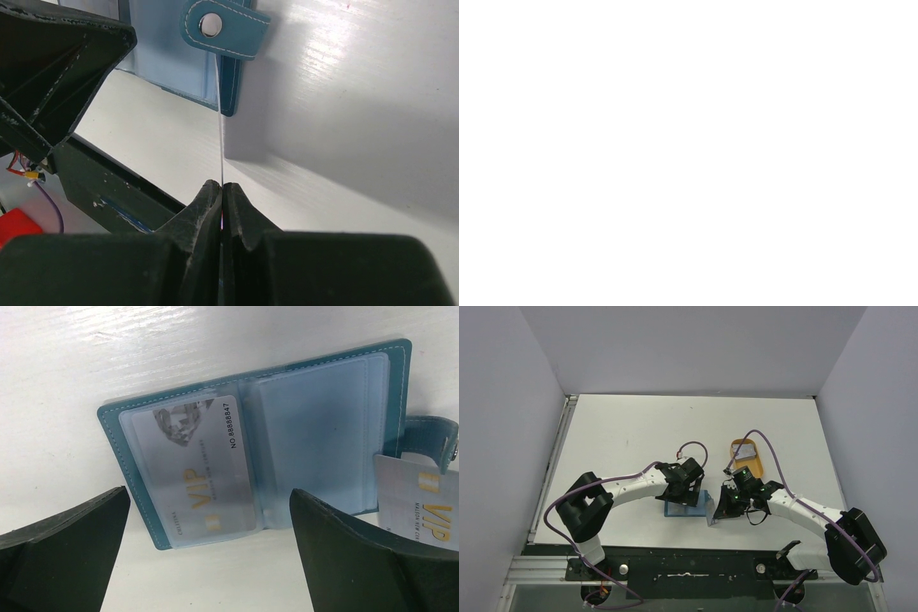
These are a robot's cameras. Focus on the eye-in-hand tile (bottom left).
Operator: What is the forward (approach-axis) distance from the jaw tips to the teal-blue card holder located at (112,431) in centimetres?
Robot: Along the gripper's pointing direction, the teal-blue card holder located at (112,431) lies ahead of the fingertips by 3.2 cm.
Operator: How far to the left or right of where the gripper is pointing is the teal-blue card holder located at (112,431) in centimetres?
Robot: For the fingers to line up with the teal-blue card holder located at (112,431), the hand should shift 5.7 cm left.
